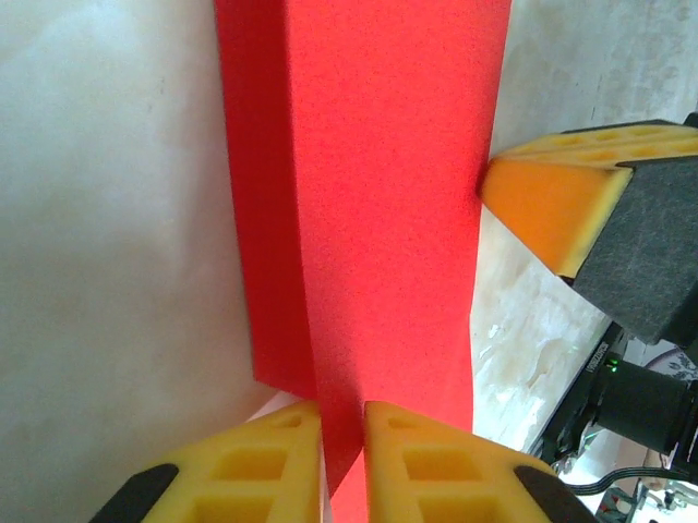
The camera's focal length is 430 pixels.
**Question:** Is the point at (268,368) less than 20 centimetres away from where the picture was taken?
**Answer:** Yep.

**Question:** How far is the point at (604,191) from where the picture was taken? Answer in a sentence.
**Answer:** The camera depth at the point at (604,191) is 11.1 centimetres.

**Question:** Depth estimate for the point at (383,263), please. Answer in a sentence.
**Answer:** The photo places the point at (383,263) at a depth of 10.7 centimetres.

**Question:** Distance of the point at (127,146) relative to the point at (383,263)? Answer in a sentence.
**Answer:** The 3D distance between the point at (383,263) and the point at (127,146) comes to 6.3 centimetres.

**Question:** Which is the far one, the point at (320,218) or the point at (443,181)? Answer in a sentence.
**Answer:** Out of the point at (320,218) and the point at (443,181), the one further from the camera is the point at (443,181).

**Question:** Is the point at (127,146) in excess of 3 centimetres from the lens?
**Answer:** Yep.

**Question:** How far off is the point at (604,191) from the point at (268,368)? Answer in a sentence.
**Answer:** The Euclidean distance from the point at (268,368) to the point at (604,191) measures 9.6 centimetres.

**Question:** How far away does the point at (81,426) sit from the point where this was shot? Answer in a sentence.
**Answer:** The camera depth at the point at (81,426) is 7.1 centimetres.

